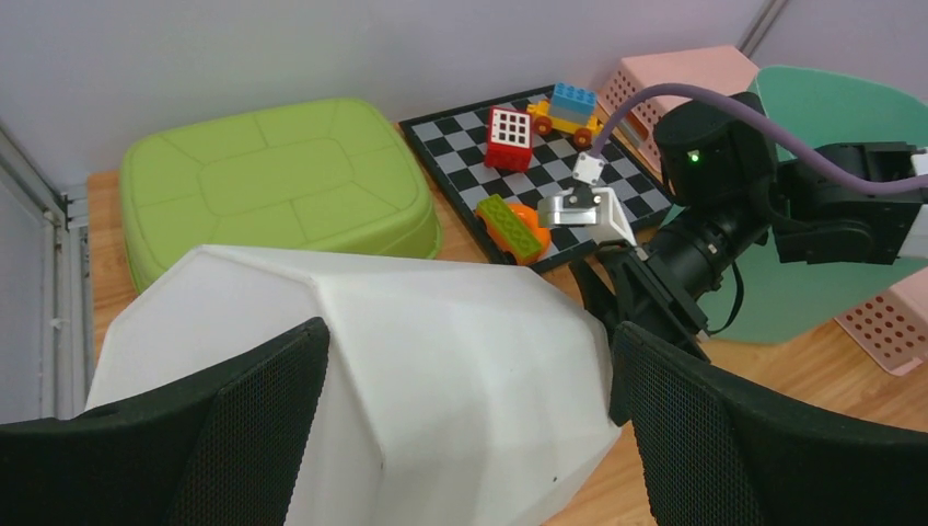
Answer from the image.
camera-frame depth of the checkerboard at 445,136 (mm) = 703
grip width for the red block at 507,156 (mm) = 62
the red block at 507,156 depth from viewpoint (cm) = 67
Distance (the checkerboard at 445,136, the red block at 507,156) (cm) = 10
